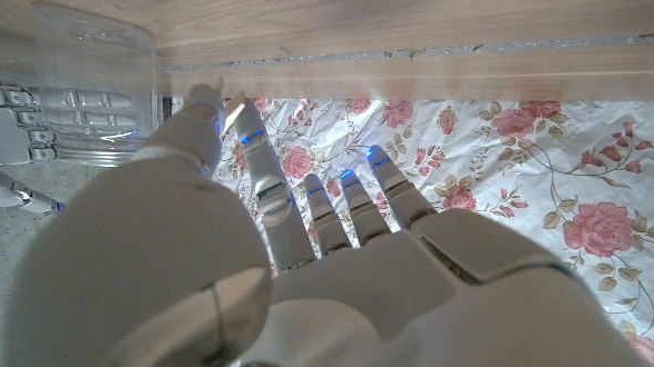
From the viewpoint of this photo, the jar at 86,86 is 0.29m away.
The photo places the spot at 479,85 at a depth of 0.36m.
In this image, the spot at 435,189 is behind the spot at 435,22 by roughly 0.29m.
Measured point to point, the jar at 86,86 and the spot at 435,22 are 0.37m apart.
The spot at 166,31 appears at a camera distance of 0.26m.
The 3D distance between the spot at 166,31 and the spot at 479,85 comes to 0.40m.
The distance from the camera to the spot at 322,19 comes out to 0.21m.
